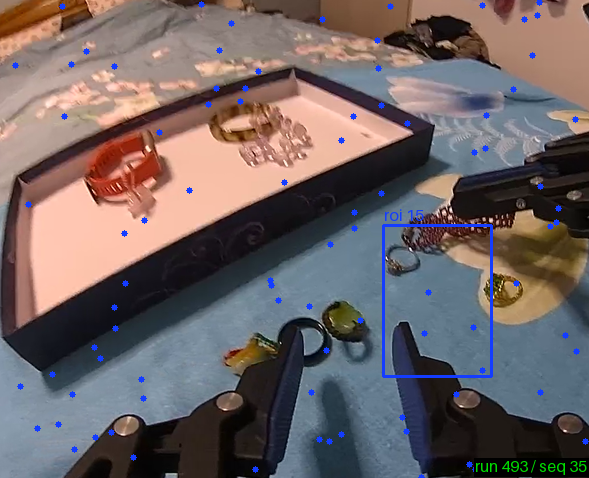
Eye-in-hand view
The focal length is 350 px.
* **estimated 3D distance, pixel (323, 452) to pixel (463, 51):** 174.1cm.
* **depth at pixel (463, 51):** 134.4cm.
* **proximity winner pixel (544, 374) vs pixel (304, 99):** Pixel (544, 374).
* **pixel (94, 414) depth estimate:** 12.6cm.
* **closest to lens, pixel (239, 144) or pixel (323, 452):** Pixel (323, 452).
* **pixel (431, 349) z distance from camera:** 14.3cm.
